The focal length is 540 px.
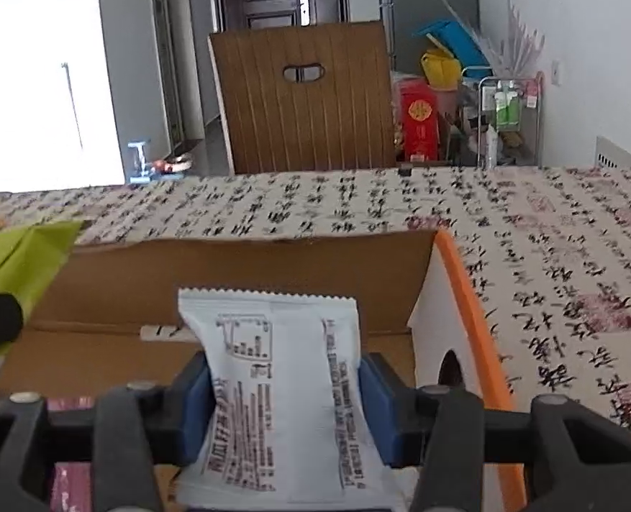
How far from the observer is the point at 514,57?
213.2 cm

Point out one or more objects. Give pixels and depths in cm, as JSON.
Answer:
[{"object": "white packet", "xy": [280, 396], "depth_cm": 12.7}]

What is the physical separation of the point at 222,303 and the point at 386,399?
6.4cm

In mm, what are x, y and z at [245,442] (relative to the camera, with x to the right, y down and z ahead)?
(-16, 43, 117)

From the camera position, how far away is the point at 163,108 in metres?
3.349

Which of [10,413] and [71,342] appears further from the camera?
[71,342]

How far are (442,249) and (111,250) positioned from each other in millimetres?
196

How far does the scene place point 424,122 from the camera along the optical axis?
1.829 m

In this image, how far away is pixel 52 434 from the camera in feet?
0.266

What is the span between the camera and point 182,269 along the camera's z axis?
0.316m

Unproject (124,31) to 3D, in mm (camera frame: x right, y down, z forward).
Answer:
(-1064, -1262, 2685)

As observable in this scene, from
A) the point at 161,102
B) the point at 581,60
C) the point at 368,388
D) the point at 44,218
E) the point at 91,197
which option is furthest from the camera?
the point at 161,102

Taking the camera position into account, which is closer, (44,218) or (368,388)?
(368,388)

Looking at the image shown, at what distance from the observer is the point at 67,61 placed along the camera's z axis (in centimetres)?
247.4

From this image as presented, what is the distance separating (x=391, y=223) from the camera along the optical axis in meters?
0.490

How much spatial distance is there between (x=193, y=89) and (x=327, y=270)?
3.892m

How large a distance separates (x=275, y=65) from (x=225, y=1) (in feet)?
12.415

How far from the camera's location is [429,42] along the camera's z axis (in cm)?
268.2
